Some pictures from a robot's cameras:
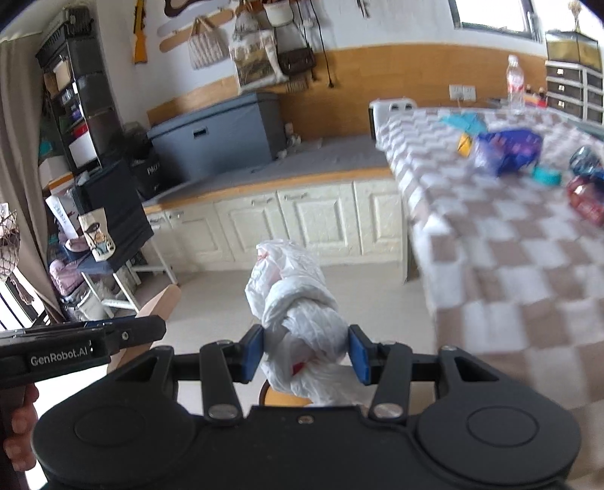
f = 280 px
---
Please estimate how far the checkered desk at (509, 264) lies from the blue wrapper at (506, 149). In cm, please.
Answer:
They're about 21.9 cm apart.
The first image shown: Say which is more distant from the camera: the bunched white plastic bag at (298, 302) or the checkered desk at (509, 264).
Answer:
The checkered desk is the more distant one.
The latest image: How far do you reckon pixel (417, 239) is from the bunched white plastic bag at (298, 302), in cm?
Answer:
They're about 18.3 cm apart.
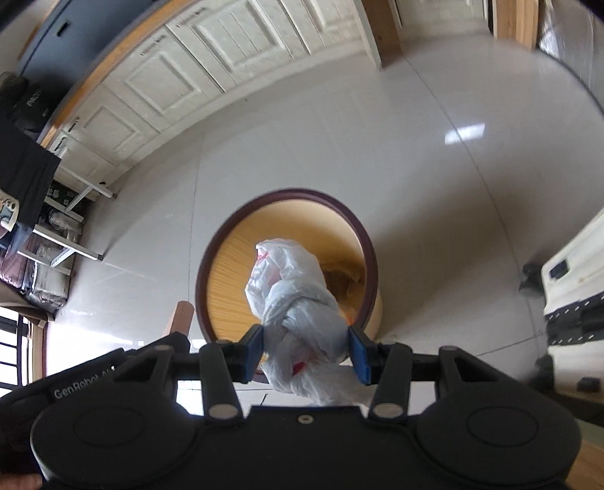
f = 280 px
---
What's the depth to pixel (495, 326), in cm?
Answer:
It's roughly 42.2 cm from the lens.
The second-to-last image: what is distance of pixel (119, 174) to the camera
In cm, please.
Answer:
Close to 108.8 cm.
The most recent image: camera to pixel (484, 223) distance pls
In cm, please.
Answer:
I'd estimate 48.2 cm.
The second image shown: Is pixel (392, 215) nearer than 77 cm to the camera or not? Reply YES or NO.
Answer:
YES
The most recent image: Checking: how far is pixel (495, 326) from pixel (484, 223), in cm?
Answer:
That's roughly 20.6 cm.
